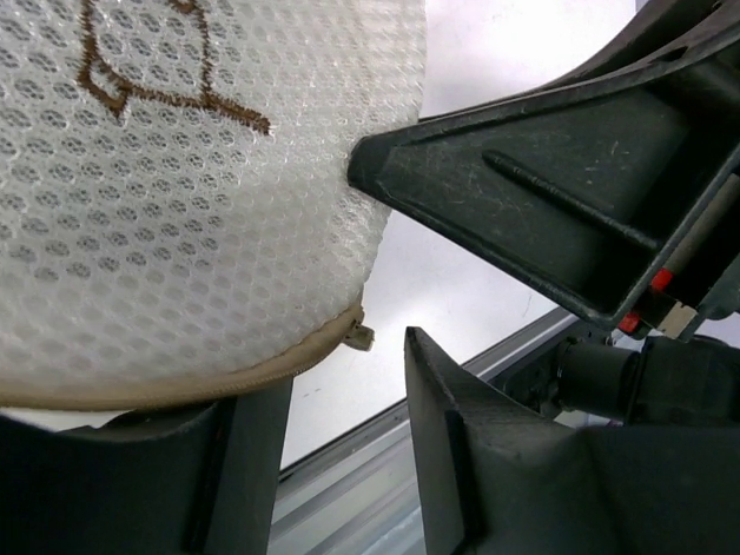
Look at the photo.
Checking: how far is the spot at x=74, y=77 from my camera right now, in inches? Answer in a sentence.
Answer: The spot at x=74, y=77 sits about 2.8 in away.
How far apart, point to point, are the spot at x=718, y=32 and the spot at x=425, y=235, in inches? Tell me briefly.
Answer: Just about 8.4 in.
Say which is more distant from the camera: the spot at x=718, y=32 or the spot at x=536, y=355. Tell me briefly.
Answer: The spot at x=536, y=355, I'd say.
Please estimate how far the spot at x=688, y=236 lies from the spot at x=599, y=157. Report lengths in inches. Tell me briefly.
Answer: Looks like 1.4 in.
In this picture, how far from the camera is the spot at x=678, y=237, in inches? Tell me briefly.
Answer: 4.4 in from the camera.
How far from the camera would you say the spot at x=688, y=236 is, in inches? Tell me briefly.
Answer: Somewhere near 4.9 in.
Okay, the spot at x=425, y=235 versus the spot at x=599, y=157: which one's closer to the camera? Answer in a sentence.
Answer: It looks like the spot at x=599, y=157 is nearer.
